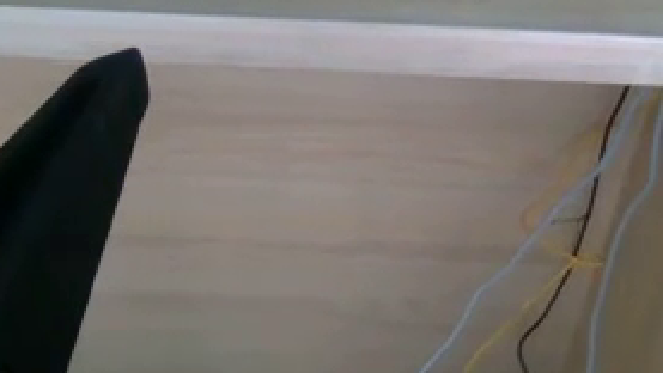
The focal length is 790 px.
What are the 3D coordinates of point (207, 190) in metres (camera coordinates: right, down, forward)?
(-0.136, 0.003, 0.882)

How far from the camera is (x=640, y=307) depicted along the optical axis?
0.815 metres

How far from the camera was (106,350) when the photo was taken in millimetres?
1102

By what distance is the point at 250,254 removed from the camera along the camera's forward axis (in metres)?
0.955

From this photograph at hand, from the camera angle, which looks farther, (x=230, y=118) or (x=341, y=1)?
(x=230, y=118)

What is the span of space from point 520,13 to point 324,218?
2.226ft

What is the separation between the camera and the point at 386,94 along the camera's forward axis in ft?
2.596

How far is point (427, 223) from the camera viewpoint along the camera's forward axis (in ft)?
2.987

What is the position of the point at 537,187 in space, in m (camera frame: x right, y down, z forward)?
(0.231, 0.002, 0.865)

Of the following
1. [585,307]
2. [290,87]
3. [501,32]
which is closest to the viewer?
[501,32]

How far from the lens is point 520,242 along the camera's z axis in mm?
924

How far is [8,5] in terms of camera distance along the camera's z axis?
237 mm

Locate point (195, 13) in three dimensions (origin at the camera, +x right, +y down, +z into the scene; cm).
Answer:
(-4.1, -5.2, 23.6)

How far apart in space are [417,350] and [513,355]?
0.424ft

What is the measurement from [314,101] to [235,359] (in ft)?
1.525

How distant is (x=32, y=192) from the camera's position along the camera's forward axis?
9.9cm

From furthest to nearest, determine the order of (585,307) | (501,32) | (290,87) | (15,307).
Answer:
1. (585,307)
2. (290,87)
3. (501,32)
4. (15,307)

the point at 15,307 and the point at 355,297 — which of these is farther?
the point at 355,297

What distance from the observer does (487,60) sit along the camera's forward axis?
0.782ft

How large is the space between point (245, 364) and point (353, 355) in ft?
0.490

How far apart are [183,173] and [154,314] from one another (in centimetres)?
25.9

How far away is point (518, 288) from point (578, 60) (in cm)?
76.8

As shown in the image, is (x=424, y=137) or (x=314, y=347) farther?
(x=314, y=347)
